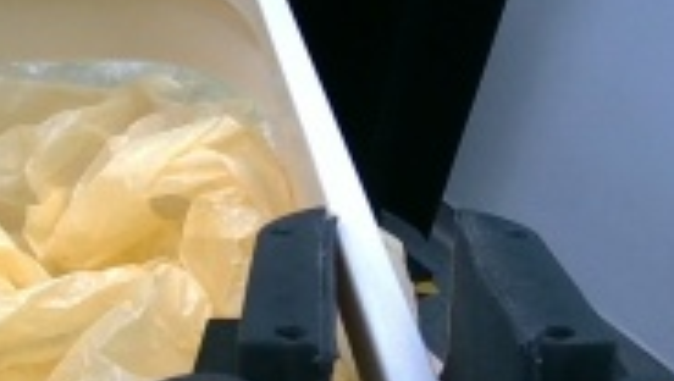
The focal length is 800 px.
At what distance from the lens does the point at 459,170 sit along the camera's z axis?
1.966 metres

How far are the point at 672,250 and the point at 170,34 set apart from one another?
1.490 metres

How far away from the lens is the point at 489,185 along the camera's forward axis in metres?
1.894

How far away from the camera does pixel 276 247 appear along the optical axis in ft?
0.336

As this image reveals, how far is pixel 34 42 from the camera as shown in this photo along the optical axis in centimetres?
21.4

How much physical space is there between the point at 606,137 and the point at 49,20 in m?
1.539

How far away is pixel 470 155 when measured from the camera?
1.931 m

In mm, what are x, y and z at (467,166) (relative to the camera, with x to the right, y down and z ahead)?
(314, -56, 1943)

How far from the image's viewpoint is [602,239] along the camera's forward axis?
5.433 feet

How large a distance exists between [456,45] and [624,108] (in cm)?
35.3

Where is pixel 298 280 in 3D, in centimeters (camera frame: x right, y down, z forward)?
(-0.4, 1.0, 9.0)

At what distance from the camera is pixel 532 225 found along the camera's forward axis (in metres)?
1.807

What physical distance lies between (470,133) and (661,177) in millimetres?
504

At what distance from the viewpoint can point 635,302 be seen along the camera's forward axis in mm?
1616

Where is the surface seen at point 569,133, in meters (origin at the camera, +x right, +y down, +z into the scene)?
(0.489, -0.118, 1.691)

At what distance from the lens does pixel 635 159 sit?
5.169 ft
